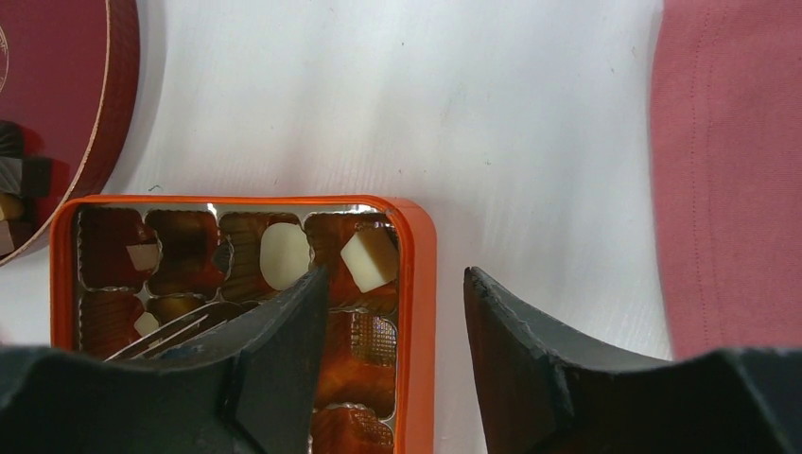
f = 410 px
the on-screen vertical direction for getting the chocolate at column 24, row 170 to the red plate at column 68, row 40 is up
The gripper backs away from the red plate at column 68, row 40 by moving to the right.
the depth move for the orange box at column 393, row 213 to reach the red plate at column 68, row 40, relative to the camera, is farther
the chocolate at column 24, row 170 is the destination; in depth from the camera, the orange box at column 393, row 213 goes farther
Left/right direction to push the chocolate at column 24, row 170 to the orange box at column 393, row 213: right.
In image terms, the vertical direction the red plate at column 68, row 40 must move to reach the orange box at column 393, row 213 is down.
